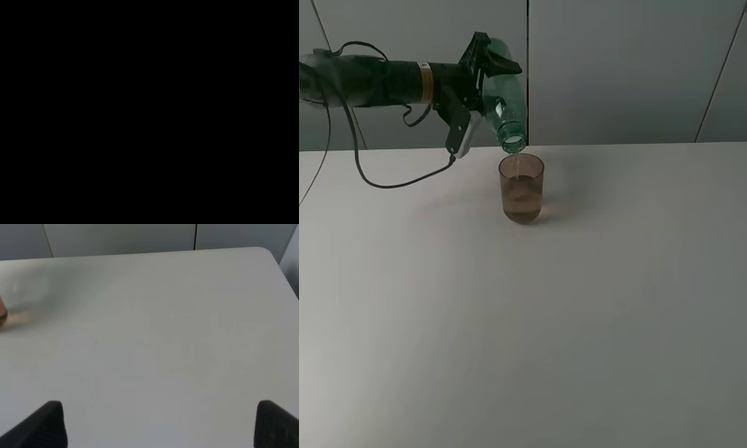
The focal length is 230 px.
(1) How far do I shift left or right to line up with the cup at (2, 316)? Use inches.
Solution: 10.9 inches to the left.
(2) how far do I still have to push forward to be even with the cup at (2, 316)
Use inches.
Solution: 13.3 inches.
